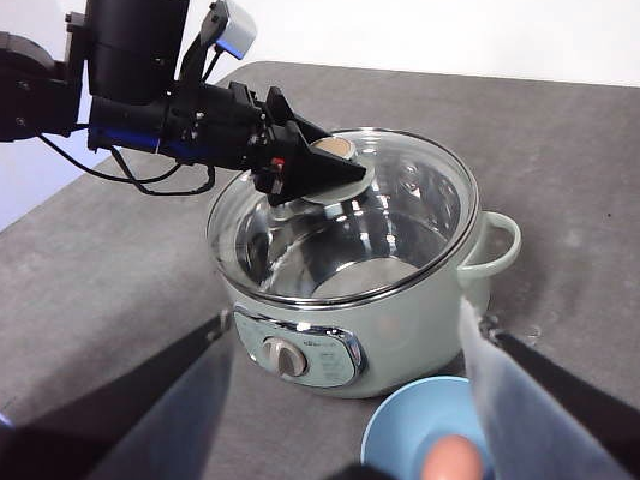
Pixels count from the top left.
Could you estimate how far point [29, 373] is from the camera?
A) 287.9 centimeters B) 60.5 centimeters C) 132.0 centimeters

B) 60.5 centimeters

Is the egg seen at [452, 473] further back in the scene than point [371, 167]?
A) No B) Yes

A) No

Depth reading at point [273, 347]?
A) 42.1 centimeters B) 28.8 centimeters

A) 42.1 centimeters

